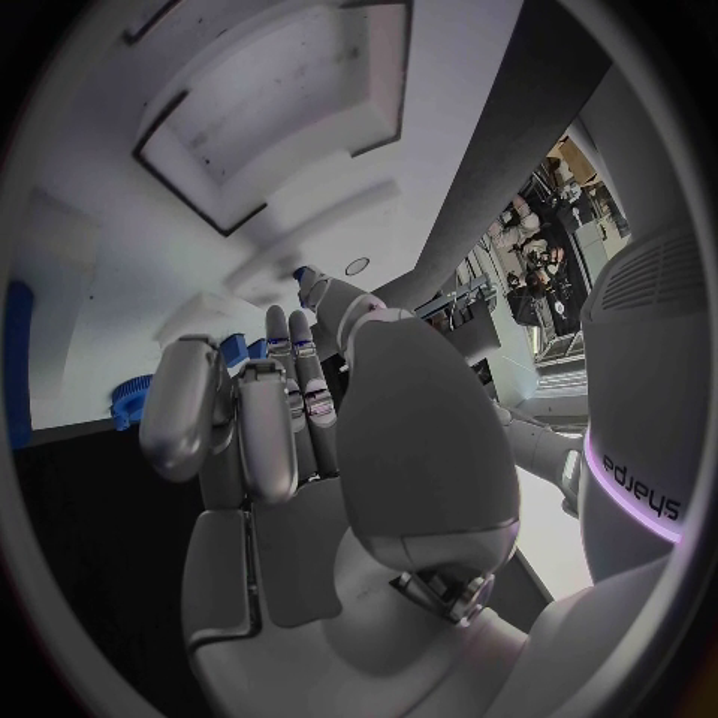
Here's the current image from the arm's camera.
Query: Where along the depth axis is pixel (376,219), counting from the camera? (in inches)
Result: 4.8 inches
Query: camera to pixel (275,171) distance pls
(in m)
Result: 0.049 metres
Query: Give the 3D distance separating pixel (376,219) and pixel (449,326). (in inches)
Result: 55.2 inches
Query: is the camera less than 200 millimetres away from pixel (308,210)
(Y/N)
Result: Y
